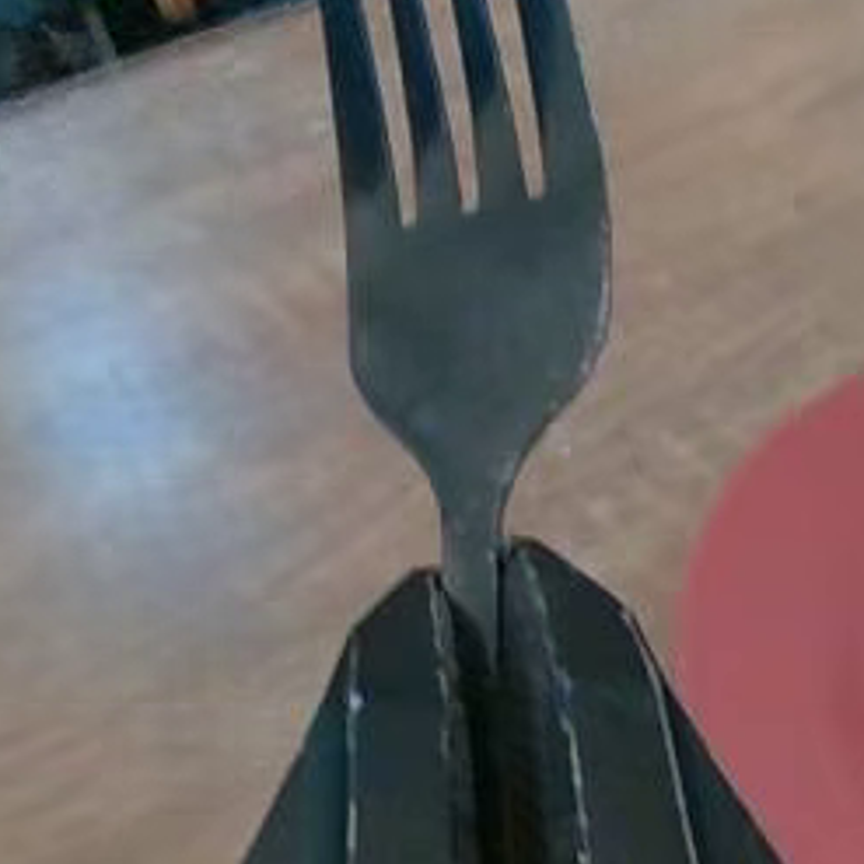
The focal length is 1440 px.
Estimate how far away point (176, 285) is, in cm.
44.0
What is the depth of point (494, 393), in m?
0.118
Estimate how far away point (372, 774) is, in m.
0.078
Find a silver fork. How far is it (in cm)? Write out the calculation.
Location: (480, 302)
Opposite edges: (349, 221), (603, 197)
Apparent span = √((603 - 349)² + (221 - 197)²) = 255 px
Real span ≈ 2.3 cm
Depth = focal length · real span / apparent span = 1440 · 2.3 / 255 = 13.0 cm
